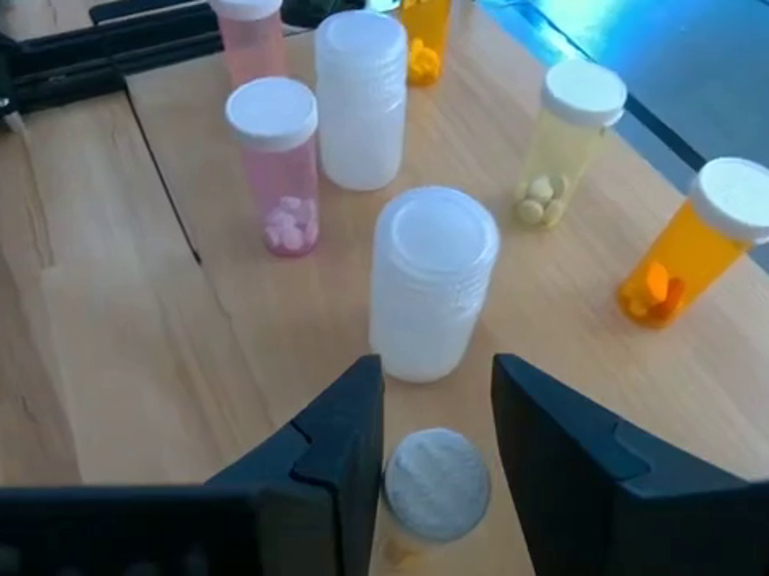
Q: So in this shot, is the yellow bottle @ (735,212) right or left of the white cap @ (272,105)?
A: right
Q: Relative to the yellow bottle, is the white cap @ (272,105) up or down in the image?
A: up
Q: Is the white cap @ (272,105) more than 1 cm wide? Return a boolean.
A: true
